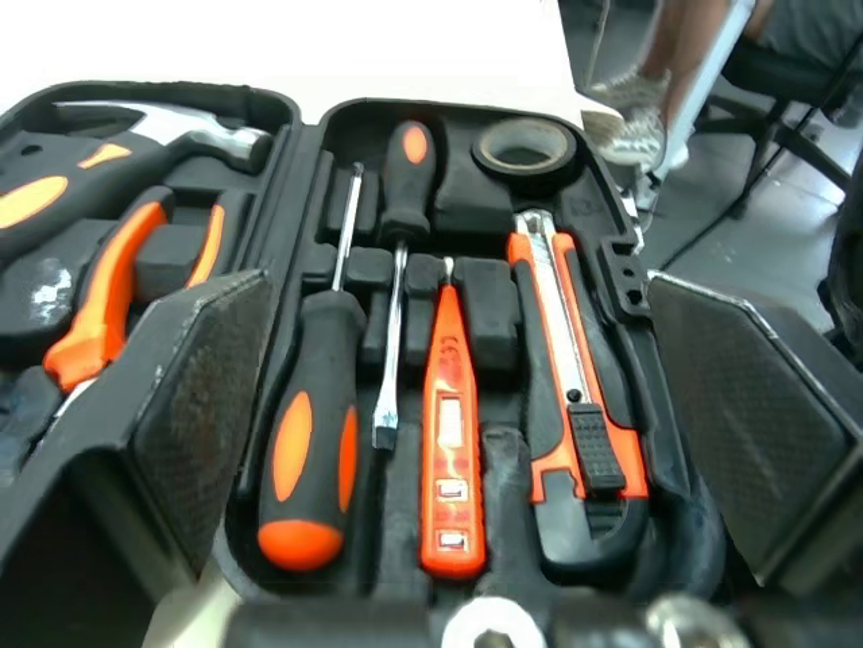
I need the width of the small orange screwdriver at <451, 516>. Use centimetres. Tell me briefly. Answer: Something like 1.7 centimetres.
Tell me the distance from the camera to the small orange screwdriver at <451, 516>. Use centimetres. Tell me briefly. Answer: The small orange screwdriver at <451, 516> sits about 14.5 centimetres away.
